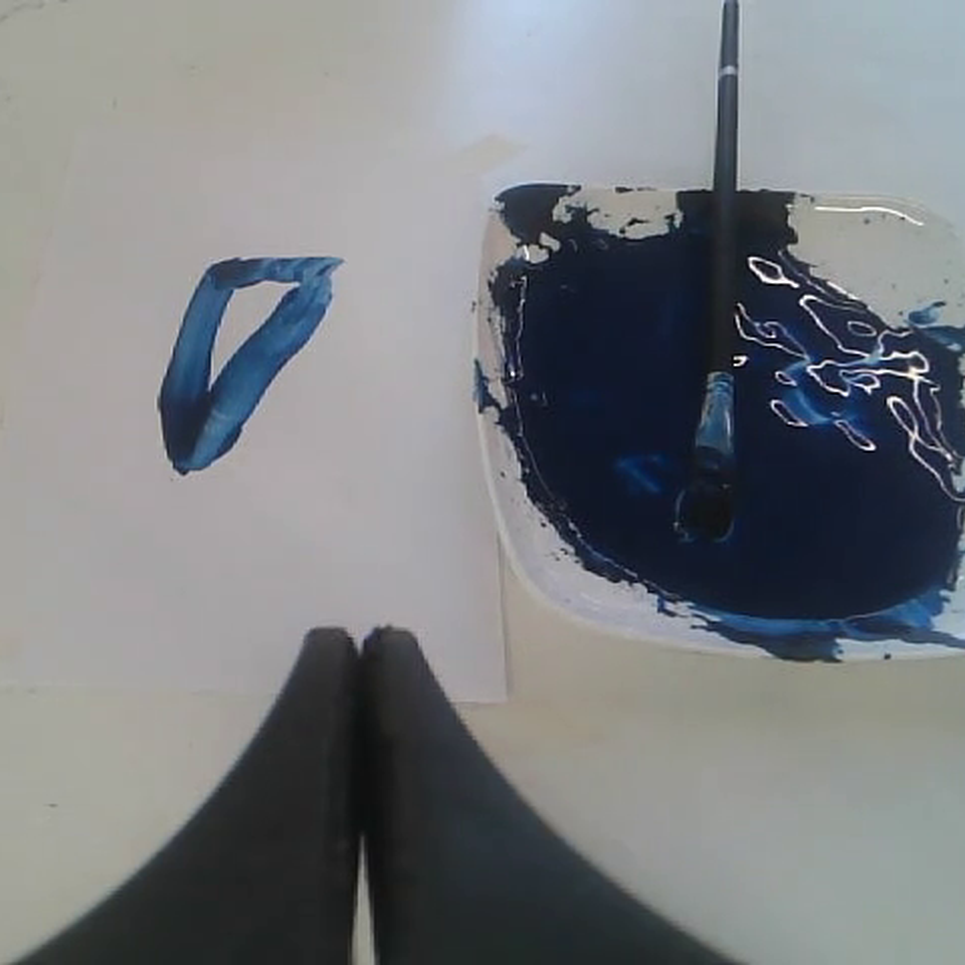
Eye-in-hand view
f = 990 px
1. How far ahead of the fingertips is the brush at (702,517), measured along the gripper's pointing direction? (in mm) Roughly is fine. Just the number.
260
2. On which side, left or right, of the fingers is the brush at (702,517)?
right
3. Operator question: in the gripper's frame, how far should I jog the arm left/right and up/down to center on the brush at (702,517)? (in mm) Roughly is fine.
right by 141 / down by 97
